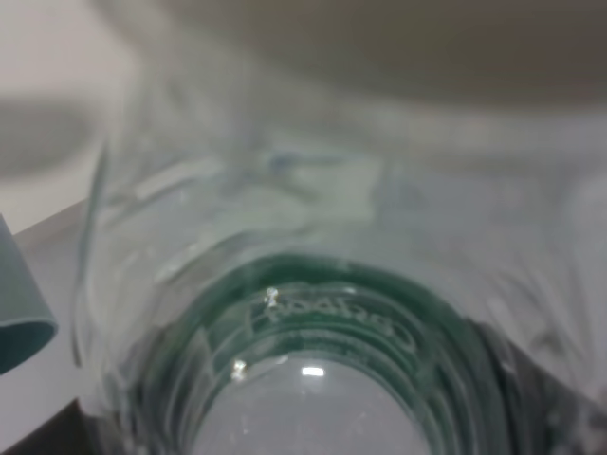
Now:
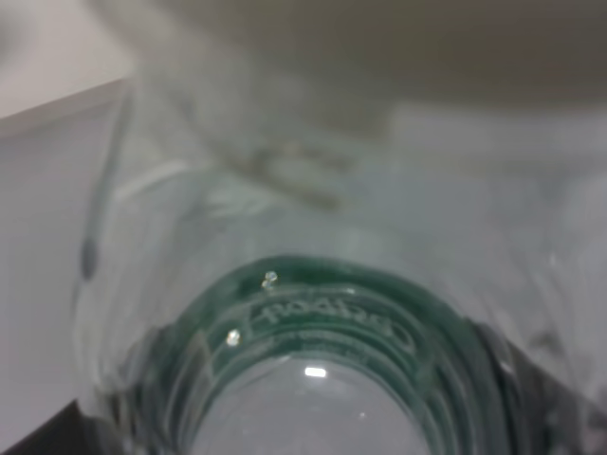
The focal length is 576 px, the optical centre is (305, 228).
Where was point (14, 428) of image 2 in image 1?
out of view
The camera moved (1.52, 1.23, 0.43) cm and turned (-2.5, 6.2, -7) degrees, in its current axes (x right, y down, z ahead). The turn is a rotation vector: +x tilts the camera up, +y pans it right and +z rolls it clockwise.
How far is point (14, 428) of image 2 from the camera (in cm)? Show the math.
In image 1: out of view, so can't triangulate
Depth ≈ 34.4 cm
